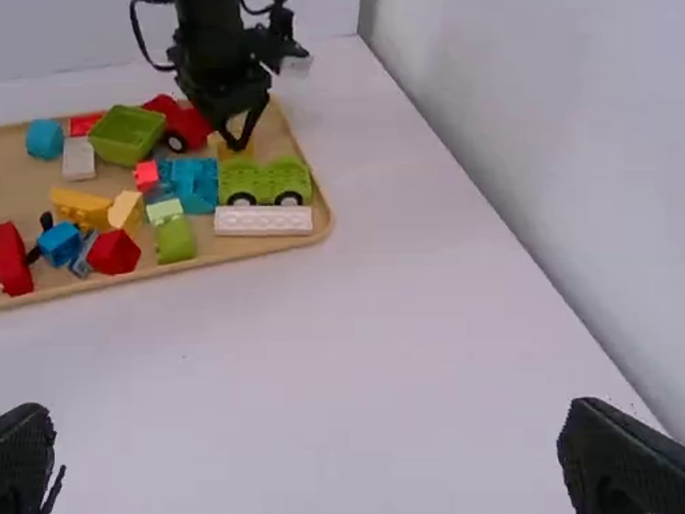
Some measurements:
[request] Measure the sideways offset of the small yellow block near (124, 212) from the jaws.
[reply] left: 17.4 centimetres
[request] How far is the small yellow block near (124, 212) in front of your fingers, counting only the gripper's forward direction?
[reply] ~39.0 centimetres
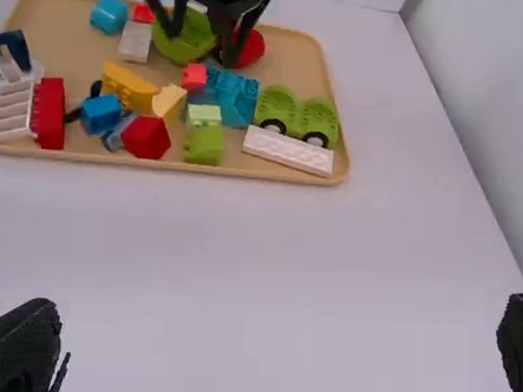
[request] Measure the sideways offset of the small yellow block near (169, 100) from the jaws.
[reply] left: 11.2 centimetres
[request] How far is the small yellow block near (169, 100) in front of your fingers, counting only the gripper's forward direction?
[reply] ~36.5 centimetres
